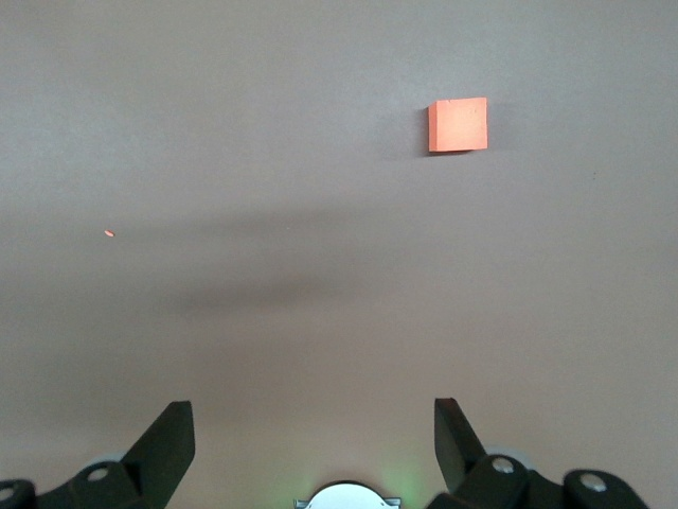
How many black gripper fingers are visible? Two
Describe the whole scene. A plain grey surface fills most of the view, with an orange-pink block towards the upper right and a tiny fleck of similar colour on the left. Two black gripper fingers reach in from the bottom corners, and a rounded white part shows between them at the bottom edge. Soft shadows fall across the surface.
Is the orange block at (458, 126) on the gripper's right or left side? Right.
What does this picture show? It shows a robot gripper's view of a mostly bare grey surface with a small orange-pink block on it.
